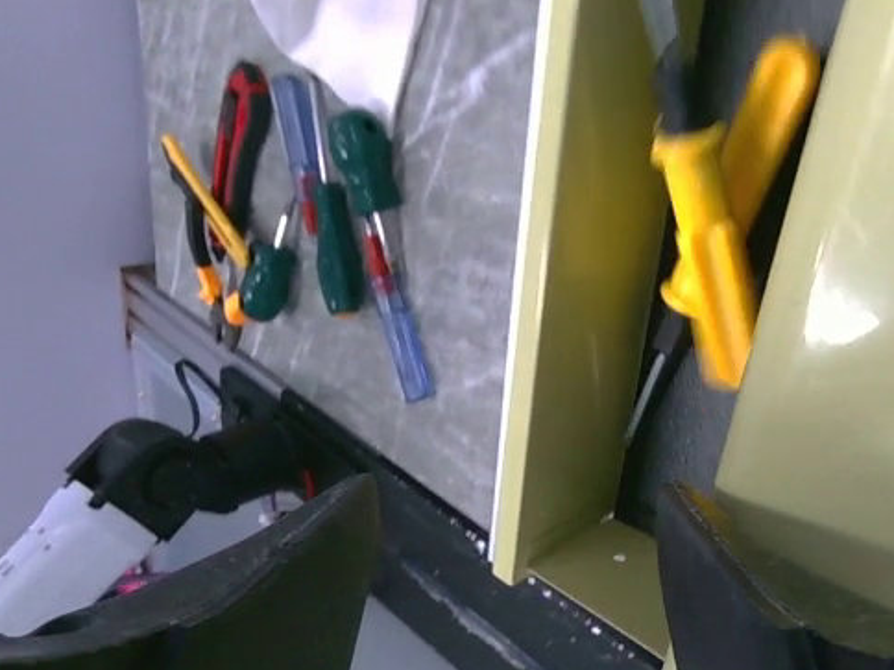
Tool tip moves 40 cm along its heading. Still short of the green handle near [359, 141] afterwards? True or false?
False
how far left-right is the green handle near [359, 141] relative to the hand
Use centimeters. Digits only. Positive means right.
-10.0
